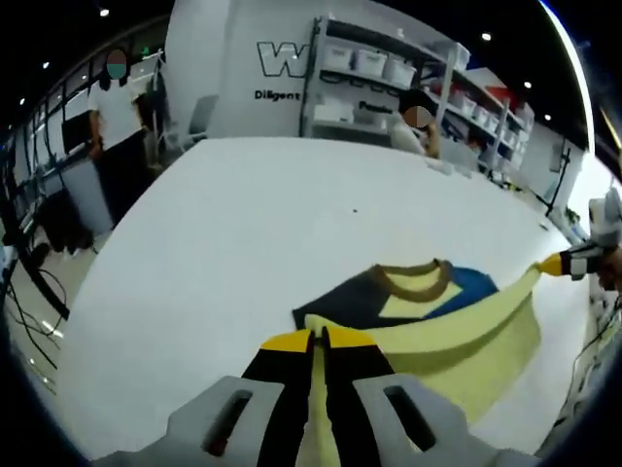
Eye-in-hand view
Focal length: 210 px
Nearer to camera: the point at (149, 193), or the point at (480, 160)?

The point at (149, 193)

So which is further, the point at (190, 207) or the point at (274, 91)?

The point at (274, 91)

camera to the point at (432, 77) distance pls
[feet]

6.4 ft

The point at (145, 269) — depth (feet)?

0.7 ft

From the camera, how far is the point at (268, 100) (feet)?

6.4 ft

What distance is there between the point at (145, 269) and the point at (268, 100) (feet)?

7.7 ft

